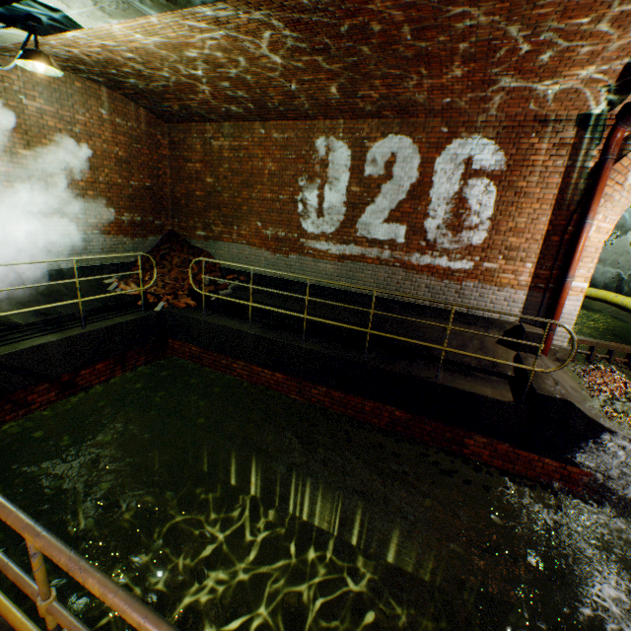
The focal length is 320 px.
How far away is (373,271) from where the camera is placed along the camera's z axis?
7492 mm

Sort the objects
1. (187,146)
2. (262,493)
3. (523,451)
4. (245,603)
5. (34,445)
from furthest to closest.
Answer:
(187,146)
(262,493)
(245,603)
(34,445)
(523,451)

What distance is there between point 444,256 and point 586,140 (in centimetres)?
291

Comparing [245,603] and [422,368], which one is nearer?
[422,368]

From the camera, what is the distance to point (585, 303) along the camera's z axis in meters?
12.5

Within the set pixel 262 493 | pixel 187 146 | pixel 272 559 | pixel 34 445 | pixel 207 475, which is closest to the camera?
pixel 34 445

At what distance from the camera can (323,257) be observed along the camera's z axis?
792cm

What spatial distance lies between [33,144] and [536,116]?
380 inches

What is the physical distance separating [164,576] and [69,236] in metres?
7.73

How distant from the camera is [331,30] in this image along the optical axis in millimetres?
4168

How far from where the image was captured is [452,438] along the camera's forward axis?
5352 mm

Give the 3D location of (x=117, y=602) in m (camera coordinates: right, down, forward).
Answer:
(-0.56, 0.82, 0.90)

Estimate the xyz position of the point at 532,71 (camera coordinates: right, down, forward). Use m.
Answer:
(3.19, -3.58, 4.63)

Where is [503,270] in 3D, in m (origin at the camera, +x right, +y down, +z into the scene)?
(3.81, -0.91, 6.39)

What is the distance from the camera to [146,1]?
3.17 m

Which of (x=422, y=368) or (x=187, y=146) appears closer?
(x=422, y=368)

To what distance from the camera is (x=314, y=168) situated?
7480mm

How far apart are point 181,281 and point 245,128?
170 inches

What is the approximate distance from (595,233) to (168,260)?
32.3 ft

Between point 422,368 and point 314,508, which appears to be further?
point 314,508

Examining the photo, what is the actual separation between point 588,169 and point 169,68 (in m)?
7.81

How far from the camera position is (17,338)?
525cm

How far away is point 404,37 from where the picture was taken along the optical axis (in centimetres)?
422
